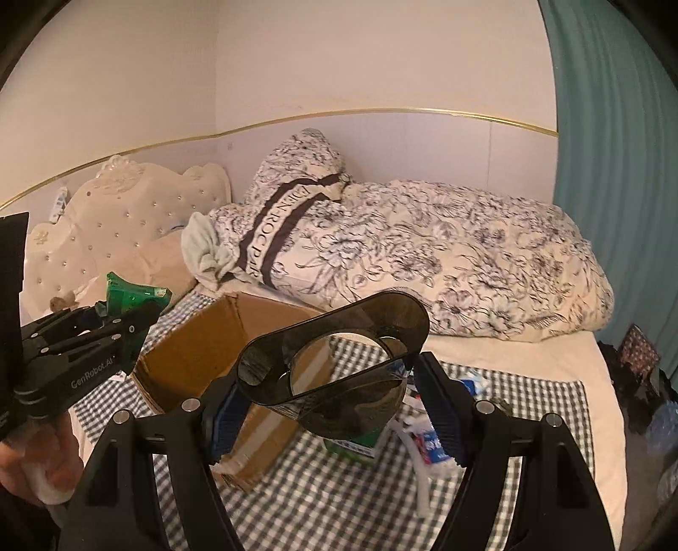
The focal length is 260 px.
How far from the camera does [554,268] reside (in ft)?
1.629

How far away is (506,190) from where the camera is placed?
3.093 ft

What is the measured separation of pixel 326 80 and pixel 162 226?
1.221 meters

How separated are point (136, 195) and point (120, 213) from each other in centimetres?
14.2

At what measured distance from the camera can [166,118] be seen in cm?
114.6

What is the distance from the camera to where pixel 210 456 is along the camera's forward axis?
5.8cm

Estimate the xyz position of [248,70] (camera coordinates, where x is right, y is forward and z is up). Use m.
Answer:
(-0.584, 1.200, 1.388)

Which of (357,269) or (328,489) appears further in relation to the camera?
(357,269)

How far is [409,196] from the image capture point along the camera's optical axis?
71.7cm

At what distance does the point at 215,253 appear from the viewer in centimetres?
80.4

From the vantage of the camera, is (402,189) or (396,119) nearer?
(402,189)

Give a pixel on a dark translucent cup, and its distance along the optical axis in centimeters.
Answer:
(339, 352), 53.8 centimeters

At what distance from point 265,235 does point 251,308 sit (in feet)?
0.795

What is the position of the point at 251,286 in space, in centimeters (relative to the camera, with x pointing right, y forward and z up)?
(-27.9, 80.8, -0.6)

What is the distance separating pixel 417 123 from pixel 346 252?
0.834 metres

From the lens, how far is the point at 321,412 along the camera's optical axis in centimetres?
9.7

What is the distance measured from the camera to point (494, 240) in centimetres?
63.4

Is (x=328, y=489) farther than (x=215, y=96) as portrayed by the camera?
No
